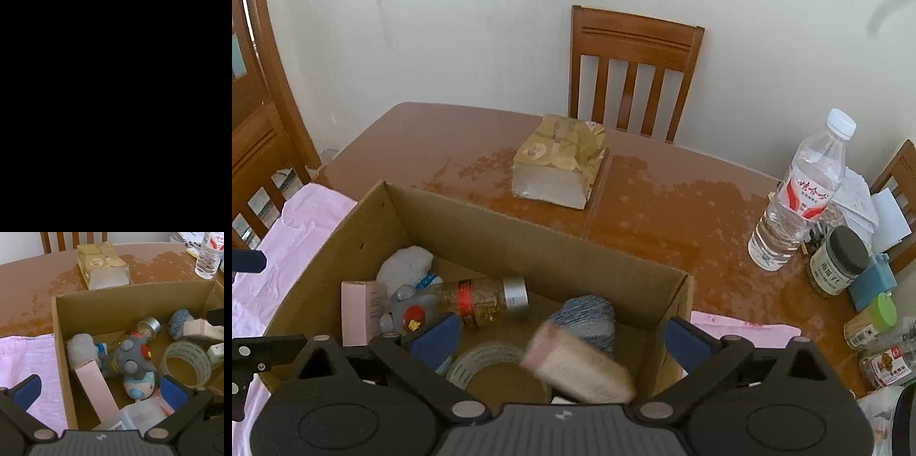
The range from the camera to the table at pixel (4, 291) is 403 mm.
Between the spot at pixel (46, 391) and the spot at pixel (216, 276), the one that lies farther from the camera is the spot at pixel (216, 276).
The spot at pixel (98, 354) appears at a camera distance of 285 mm.
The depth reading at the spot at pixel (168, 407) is 243 mm.
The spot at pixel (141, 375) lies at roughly 242 mm from the camera.
